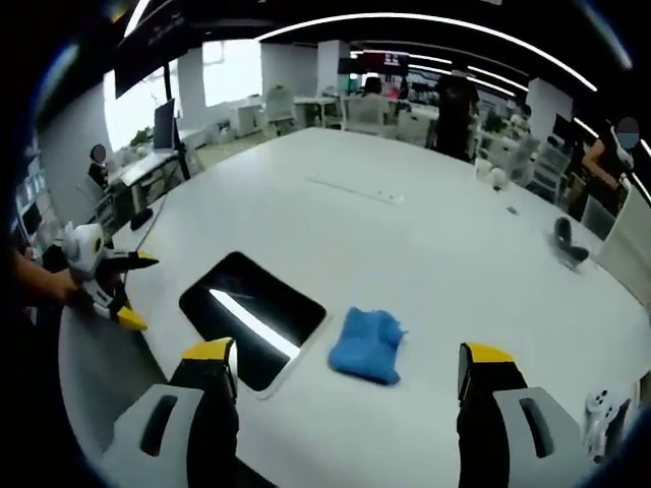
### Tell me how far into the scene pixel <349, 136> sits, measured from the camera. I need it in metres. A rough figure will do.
I'd say 0.98 m.

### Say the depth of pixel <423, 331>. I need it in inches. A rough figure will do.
The camera is 11 in from pixel <423, 331>.

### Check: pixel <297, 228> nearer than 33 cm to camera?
no

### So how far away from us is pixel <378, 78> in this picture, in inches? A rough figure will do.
Somewhere near 68 in.

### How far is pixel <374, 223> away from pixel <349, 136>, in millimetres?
Estimated: 726 mm.

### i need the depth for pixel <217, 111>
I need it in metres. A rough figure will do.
Roughly 3.56 m from the viewpoint.

